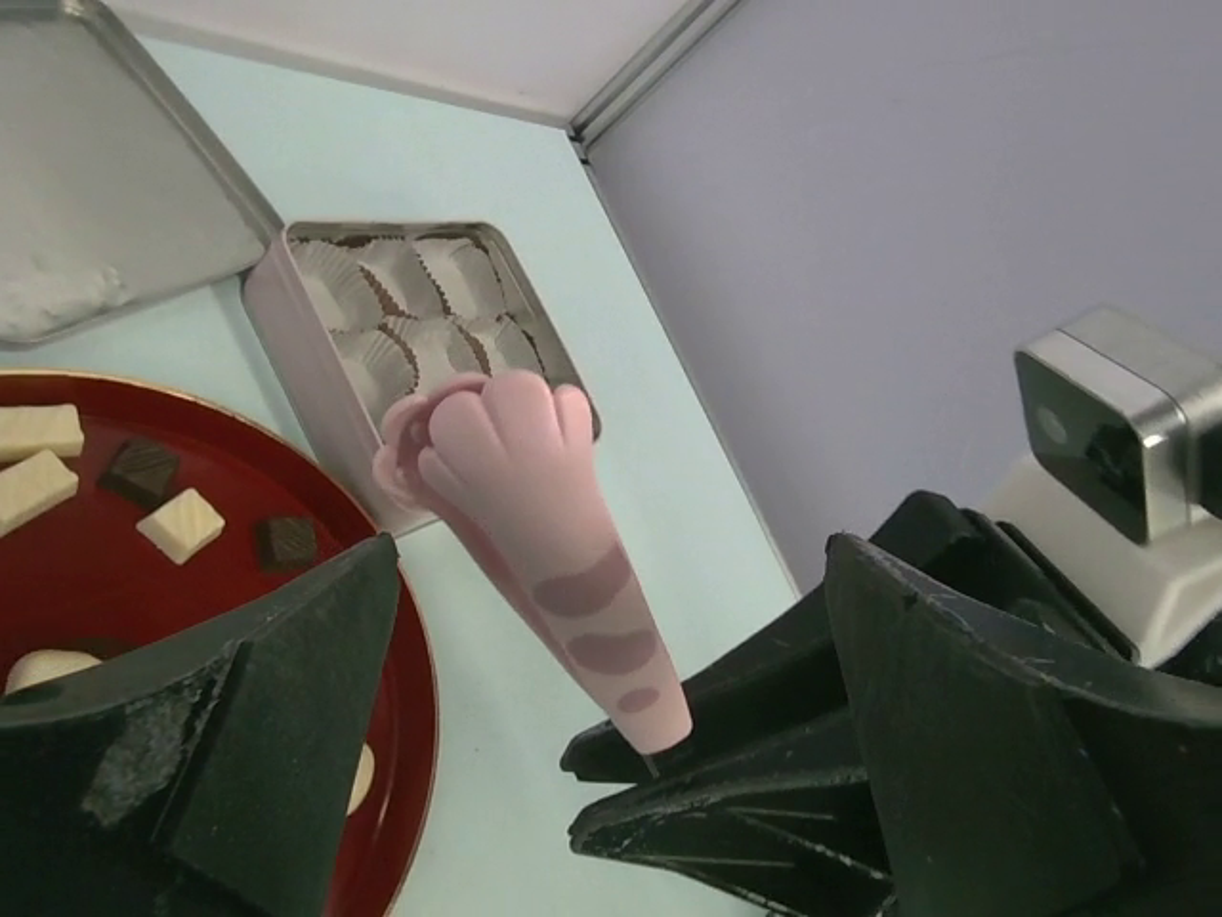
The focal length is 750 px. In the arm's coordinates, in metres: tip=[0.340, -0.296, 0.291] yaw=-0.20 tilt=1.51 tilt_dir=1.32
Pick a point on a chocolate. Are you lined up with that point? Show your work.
Chocolate: pixel (142, 469)
Spot straight below the gripper: (165, 778)
Gap right in the picture ≈ -0.056 m
Gap up in the picture ≈ 0.123 m
Picture right, in the arm's axes = (cos(yaw), sin(yaw)) = (cos(-0.20), sin(-0.20)) = (0.980, -0.199)
Picture up, in the arm's axes = (-sin(yaw), cos(yaw)) = (0.199, 0.980)
Move = gap right · picture right + gap up · picture up = -0.056 · (0.980, -0.199) + 0.123 · (0.199, 0.980) = (-0.030, 0.132) m
Goal = tip + move = (0.340, -0.296) + (-0.030, 0.132) = (0.310, -0.164) m
Length of the move = √((-0.030)² + 0.132²) = 0.135 m
Lined up (within 0.02 m)? 0.135 ≥ 0.02, so no
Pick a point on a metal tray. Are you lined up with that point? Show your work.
Metal tray: pixel (128, 209)
Spot straight below the gripper: (165, 778)
Gap right in the picture ≈ -0.112 m
Gap up in the picture ≈ 0.278 m
Picture right, in the arm's axes = (cos(yaw), sin(yaw)) = (cos(-0.20), sin(-0.20)) = (0.980, -0.199)
Picture up, in the arm's axes = (-sin(yaw), cos(yaw)) = (0.199, 0.980)
Move = gap right · picture right + gap up · picture up = -0.112 · (0.980, -0.199) + 0.278 · (0.199, 0.980) = (-0.054, 0.295) m
Goal = tip + move = (0.340, -0.296) + (-0.054, 0.295) = (0.286, -0.001) m
Length of the move = √((-0.054)² + 0.295²) = 0.300 m
Lined up (within 0.02 m)? 0.300 ≥ 0.02, so no
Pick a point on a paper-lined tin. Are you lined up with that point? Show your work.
Paper-lined tin: pixel (371, 314)
Spot straight below the gripper: (165, 778)
Gap right in the picture ≈ 0.022 m
Gap up in the picture ≈ 0.268 m
Picture right, in the arm's axes = (cos(yaw), sin(yaw)) = (cos(-0.20), sin(-0.20)) = (0.980, -0.199)
Picture up, in the arm's axes = (-sin(yaw), cos(yaw)) = (0.199, 0.980)
Move = gap right · picture right + gap up · picture up = 0.022 · (0.980, -0.199) + 0.268 · (0.199, 0.980) = (0.075, 0.258) m
Goal = tip + move = (0.340, -0.296) + (0.075, 0.258) = (0.415, -0.038) m
Length of the move = √(0.075² + 0.258²) = 0.269 m
Lined up (within 0.02 m)? 0.269 ≥ 0.02, so no
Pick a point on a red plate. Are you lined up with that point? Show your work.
Red plate: pixel (111, 597)
Spot straight below the gripper: (165, 778)
Gap right in the picture ≈ -0.045 m
Gap up in the picture ≈ 0.067 m
Picture right, in the arm's axes = (cos(yaw), sin(yaw)) = (cos(-0.20), sin(-0.20)) = (0.980, -0.199)
Picture up, in the arm's axes = (-sin(yaw), cos(yaw)) = (0.199, 0.980)
Move = gap right · picture right + gap up · picture up = -0.045 · (0.980, -0.199) + 0.067 · (0.199, 0.980) = (-0.031, 0.075) m
Goal = tip + move = (0.340, -0.296) + (-0.031, 0.075) = (0.309, -0.221) m
Length of the move = √((-0.031)² + 0.075²) = 0.081 m
Lined up (within 0.02 m)? 0.081 ≥ 0.02, so no
